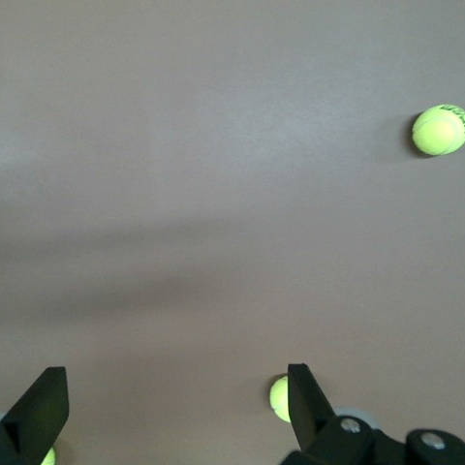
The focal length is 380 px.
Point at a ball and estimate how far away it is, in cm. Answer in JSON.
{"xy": [443, 128], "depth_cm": 48.5}
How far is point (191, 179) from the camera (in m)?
0.573
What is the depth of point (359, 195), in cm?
55.8
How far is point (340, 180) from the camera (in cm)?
55.7
